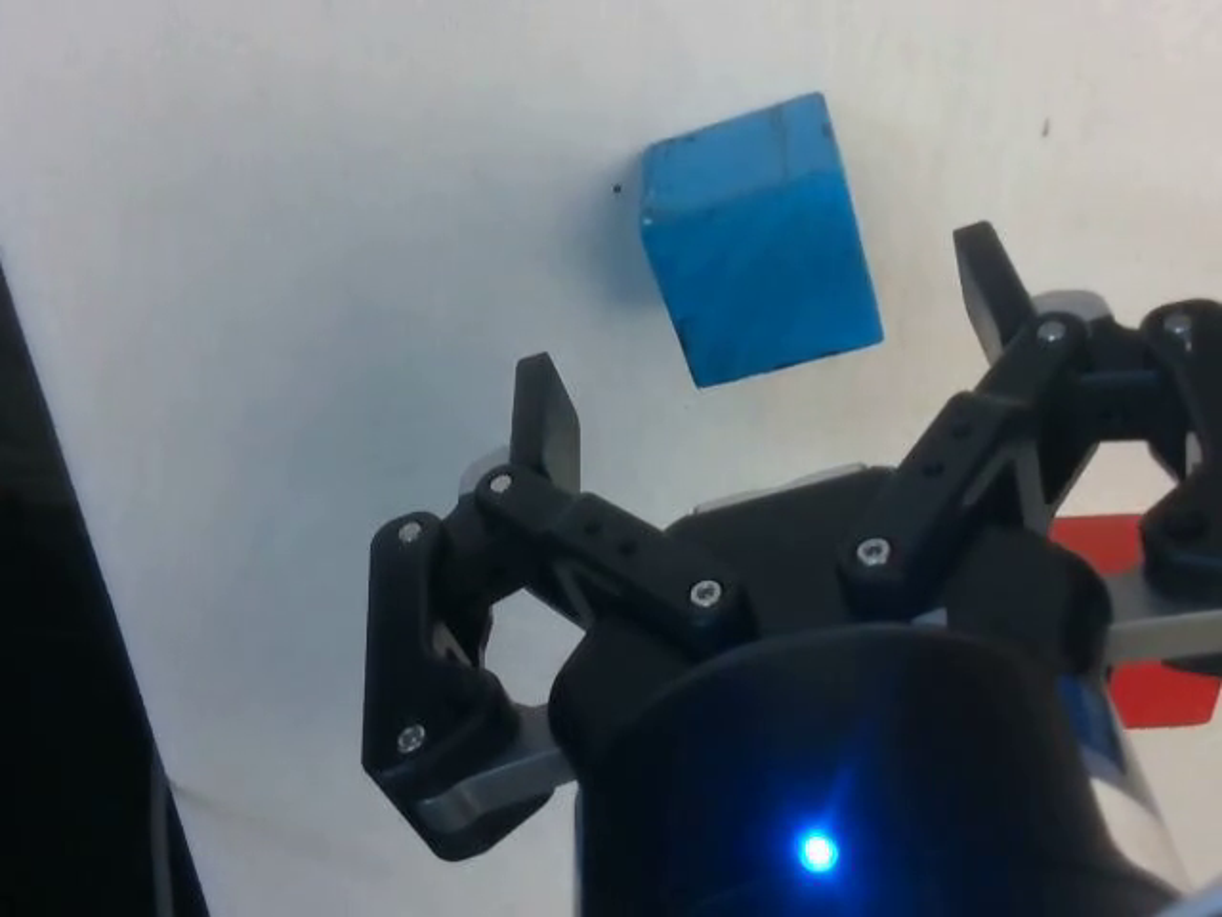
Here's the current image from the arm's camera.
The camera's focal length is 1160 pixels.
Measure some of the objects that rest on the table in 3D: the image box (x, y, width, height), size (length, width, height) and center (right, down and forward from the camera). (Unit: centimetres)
- blue cube: [640, 94, 242, 294]; [4.9, 4.8, 5.1]; [3.8, -5.8, 30.1] cm

